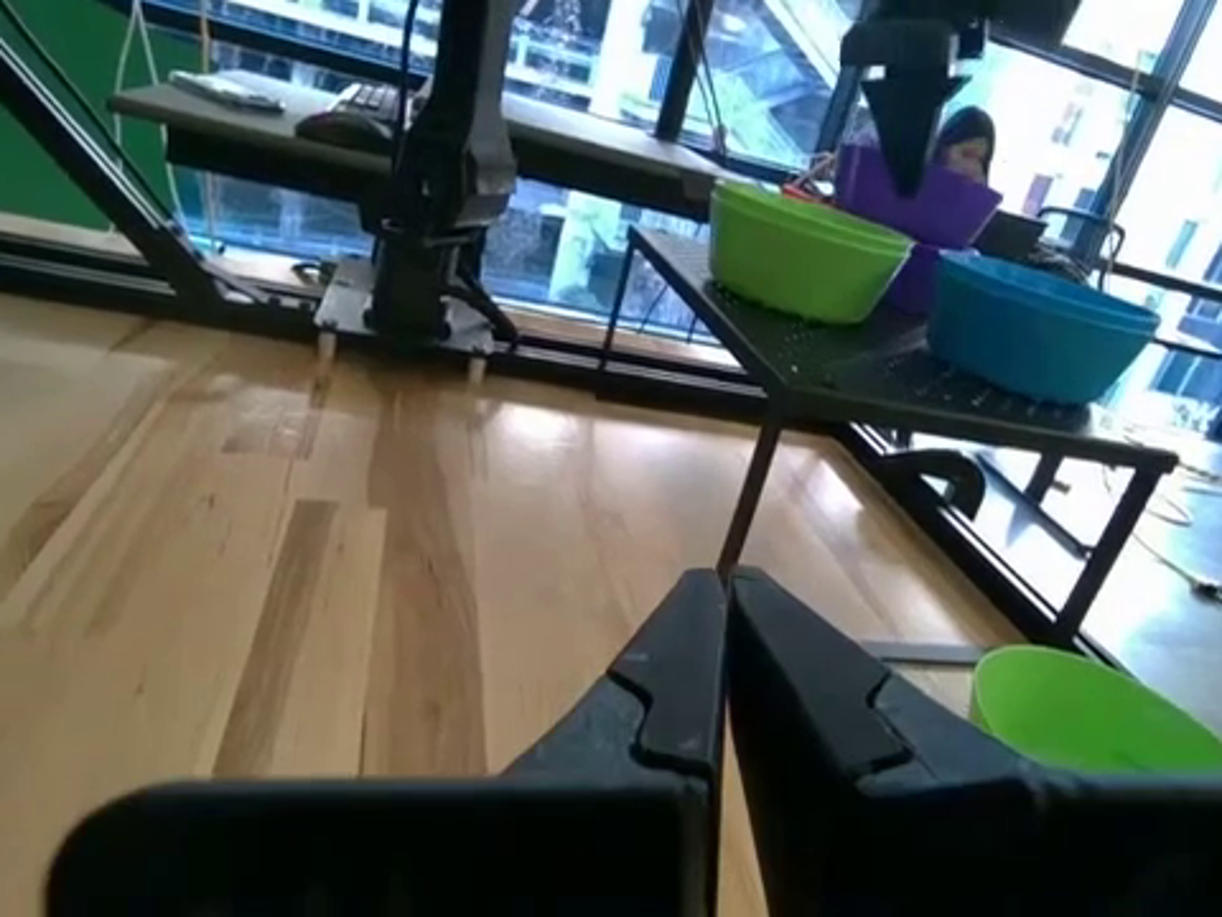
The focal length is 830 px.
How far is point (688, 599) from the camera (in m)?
0.093
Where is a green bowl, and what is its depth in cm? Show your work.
Position in the image: (808, 266)
Endpoints: (710, 233), (889, 284)
Apparent size = √((889 - 710)² + (284 - 233)²) = 186 px
True size ≈ 10.3 cm
Depth = focal length × true size / apparent size = 830 × 10.3 / 186 = 46.0 cm
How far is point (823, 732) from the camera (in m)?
0.063
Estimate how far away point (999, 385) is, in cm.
43.3
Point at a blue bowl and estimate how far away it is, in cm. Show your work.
Position in the image: (1034, 334)
Endpoints: (938, 305), (1128, 363)
Apparent size = √((1128 - 938)² + (363 - 305)²) = 199 px
True size ≈ 9.8 cm
Depth = focal length × true size / apparent size = 830 × 9.8 / 199 = 40.9 cm
